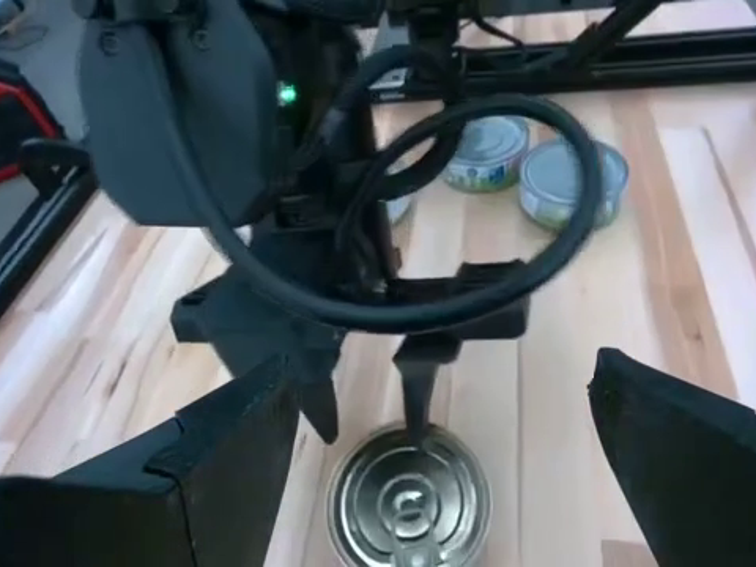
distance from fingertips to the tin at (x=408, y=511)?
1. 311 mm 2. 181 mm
2
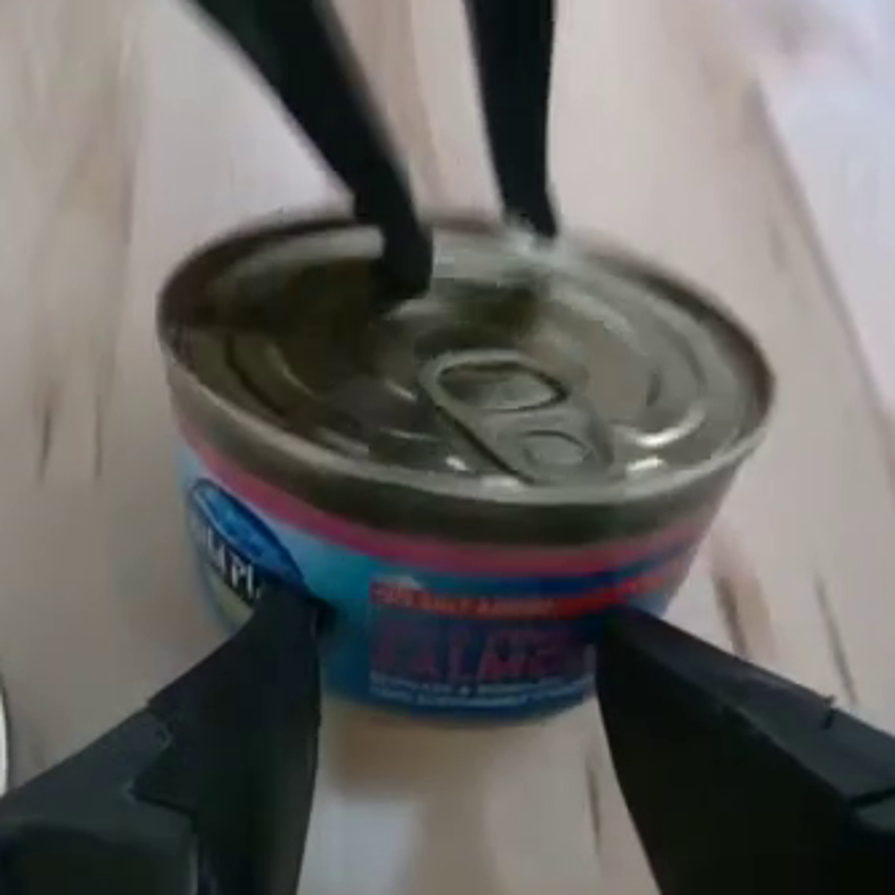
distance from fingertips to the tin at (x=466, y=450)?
24 mm
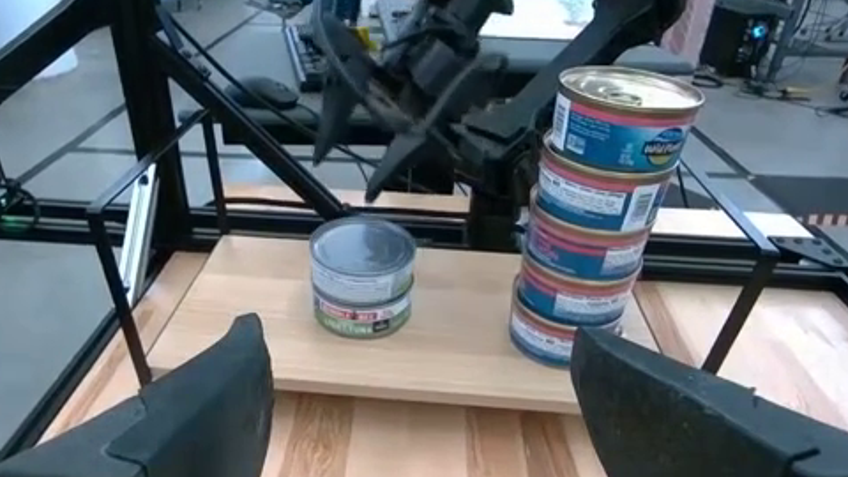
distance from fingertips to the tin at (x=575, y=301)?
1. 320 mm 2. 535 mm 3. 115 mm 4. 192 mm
1
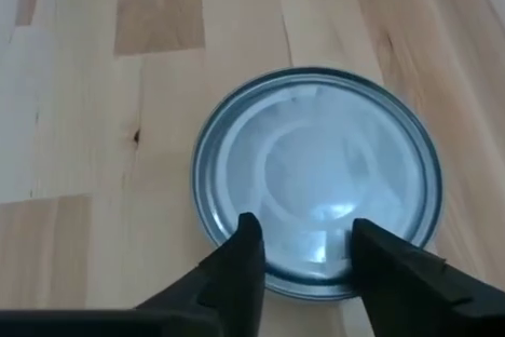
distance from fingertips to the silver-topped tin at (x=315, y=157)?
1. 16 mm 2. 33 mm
2
